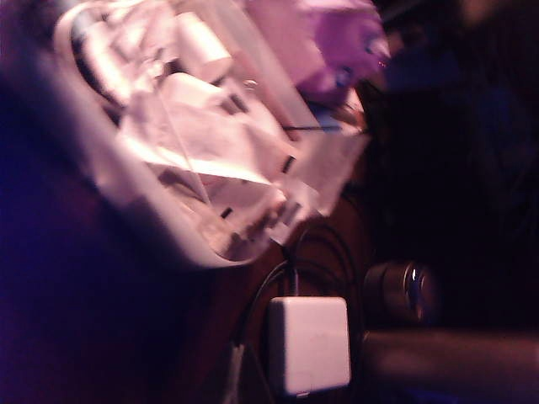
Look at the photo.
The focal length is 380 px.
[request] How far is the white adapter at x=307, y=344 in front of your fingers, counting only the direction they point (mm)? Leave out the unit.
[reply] 164
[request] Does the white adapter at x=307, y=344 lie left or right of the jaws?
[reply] right
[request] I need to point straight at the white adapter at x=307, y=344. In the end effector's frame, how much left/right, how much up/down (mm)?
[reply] 35 right, 207 down
